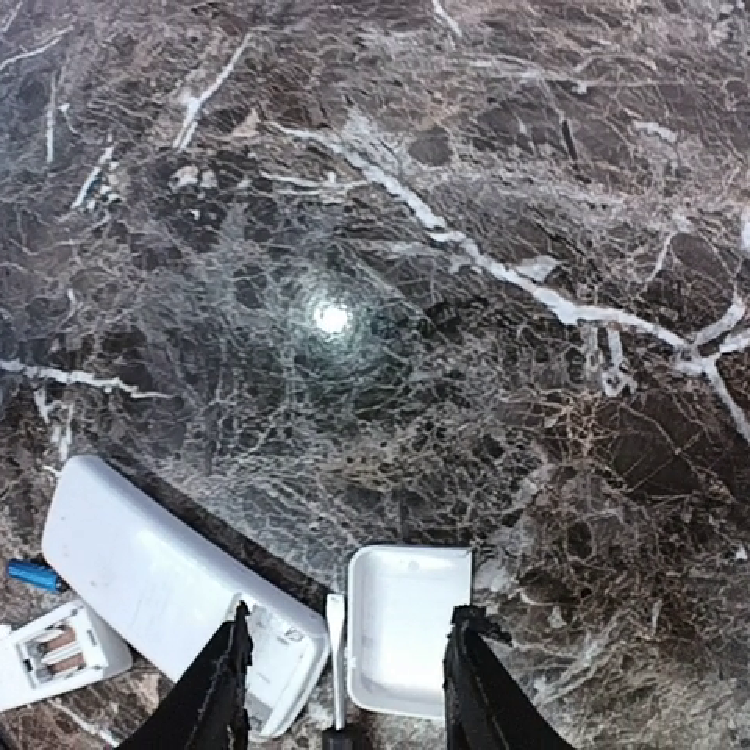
The loose blue battery at (33, 577) sits on which side of the fingers, left or right?
Left.
How far is the small white cover at (407, 627) laterally from where the fingertips are? A rough figure will do. Write numbers in words.
Right: nineteen millimetres.
After going 50 millimetres forward, am I still short of the loose blue battery at (33, 577)? Return a boolean.
True
How much more must the gripper move forward for its fingers to be level with the small white cover at (407, 627)? A rough figure will do. Write numbers in words.
Forty-three millimetres.
